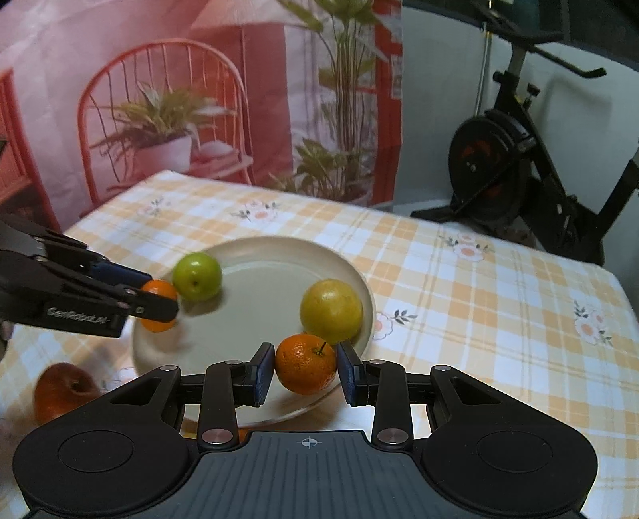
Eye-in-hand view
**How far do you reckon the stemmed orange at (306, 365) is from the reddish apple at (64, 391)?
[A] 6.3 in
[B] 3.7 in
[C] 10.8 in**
A

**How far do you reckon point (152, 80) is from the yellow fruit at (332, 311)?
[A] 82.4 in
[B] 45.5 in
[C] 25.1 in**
C

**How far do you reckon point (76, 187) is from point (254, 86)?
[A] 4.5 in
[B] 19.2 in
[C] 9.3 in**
B

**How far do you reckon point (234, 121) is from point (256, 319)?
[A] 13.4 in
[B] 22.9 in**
B

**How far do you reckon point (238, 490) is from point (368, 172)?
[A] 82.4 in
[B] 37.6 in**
B

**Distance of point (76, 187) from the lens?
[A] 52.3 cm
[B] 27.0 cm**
A

